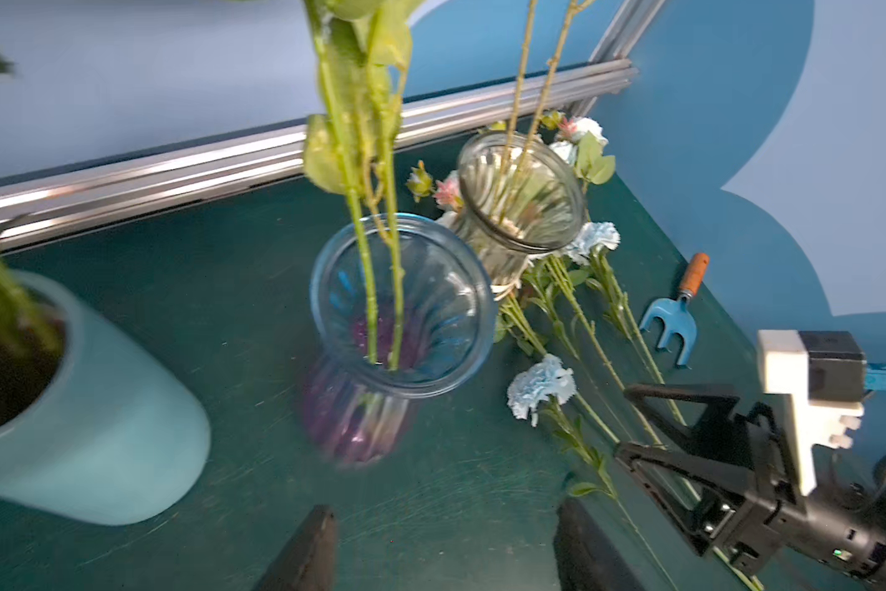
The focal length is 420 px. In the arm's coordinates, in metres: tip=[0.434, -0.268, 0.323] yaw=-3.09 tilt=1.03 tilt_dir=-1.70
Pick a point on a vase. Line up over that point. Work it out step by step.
Vase: at (98, 455)
Going straight down, the gripper lands at: (336, 525)
Error right in the picture: about -0.125 m
Error up in the picture: about 0.023 m
Picture right, in the arm's axes = (cos(yaw), sin(yaw)) = (cos(-3.09), sin(-3.09)) = (-0.999, -0.052)
Picture up, in the arm's axes = (-sin(yaw), cos(yaw)) = (0.052, -0.999)
Move = error right * picture right + error up * picture up = -0.125 * (-0.999, -0.052) + 0.023 * (0.052, -0.999) = (0.126, -0.016) m
Goal = tip + move = (0.434, -0.268) + (0.126, -0.016) = (0.560, -0.284) m
Length of the move = sqrt(0.126^2 + (-0.016)^2) = 0.127 m
Already lined up (within 0.02 m)? 0.127 >= 0.02, so no
